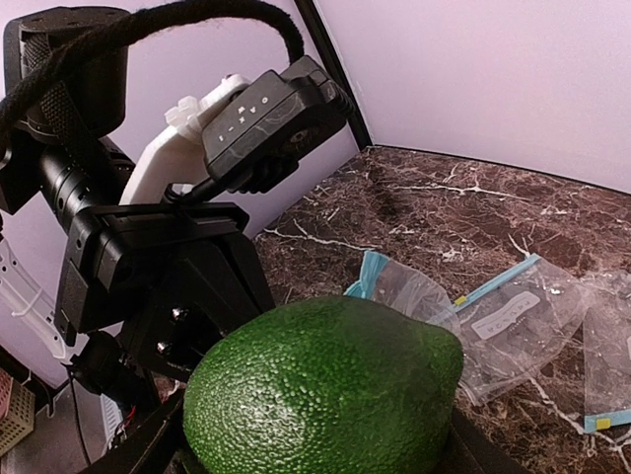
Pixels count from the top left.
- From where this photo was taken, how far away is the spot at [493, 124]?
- That's 54 centimetres.
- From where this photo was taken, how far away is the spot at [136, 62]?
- That's 53 centimetres.
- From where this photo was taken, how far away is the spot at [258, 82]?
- That's 10 centimetres.
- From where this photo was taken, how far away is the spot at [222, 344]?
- That's 7 centimetres.
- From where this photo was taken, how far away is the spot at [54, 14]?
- That's 11 centimetres.
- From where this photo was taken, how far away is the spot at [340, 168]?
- That's 80 centimetres.
